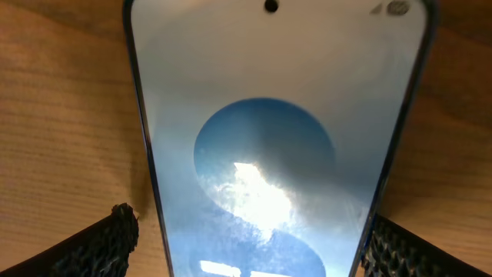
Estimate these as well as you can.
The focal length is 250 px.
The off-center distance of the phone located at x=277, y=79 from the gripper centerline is 0.009 meters to the right.
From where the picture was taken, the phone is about 0.068 meters away.
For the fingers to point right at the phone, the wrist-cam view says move up.
